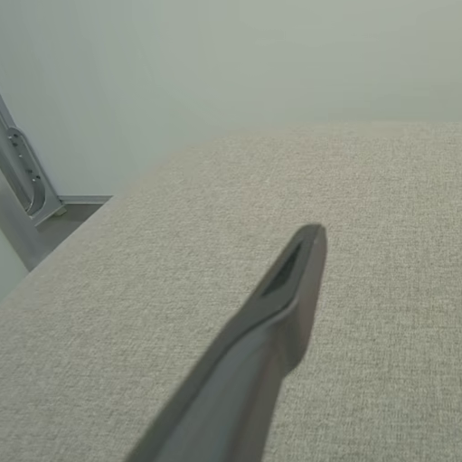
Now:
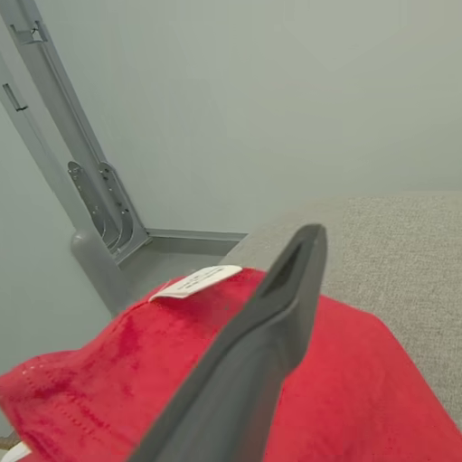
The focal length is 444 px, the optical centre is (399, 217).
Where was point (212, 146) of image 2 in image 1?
[126, 108]
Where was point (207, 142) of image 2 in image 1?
[121, 104]
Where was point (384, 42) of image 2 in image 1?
[288, 4]
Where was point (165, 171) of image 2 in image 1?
[79, 135]
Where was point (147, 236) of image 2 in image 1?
[60, 204]
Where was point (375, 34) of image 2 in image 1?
out of view
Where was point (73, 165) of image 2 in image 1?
out of view
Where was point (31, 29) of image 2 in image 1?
out of view
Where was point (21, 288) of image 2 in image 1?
out of view
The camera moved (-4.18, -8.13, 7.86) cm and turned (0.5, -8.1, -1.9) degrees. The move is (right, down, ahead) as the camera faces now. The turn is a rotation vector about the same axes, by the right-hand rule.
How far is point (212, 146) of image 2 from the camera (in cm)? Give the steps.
Match in image 1: (126, 108)
Lens distortion: too large to triangulate
Depth by eye ≈ 80.1 cm
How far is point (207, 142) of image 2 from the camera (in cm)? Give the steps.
Match in image 1: (121, 104)
Lens distortion: too large to triangulate
Depth by eye ≈ 79.9 cm
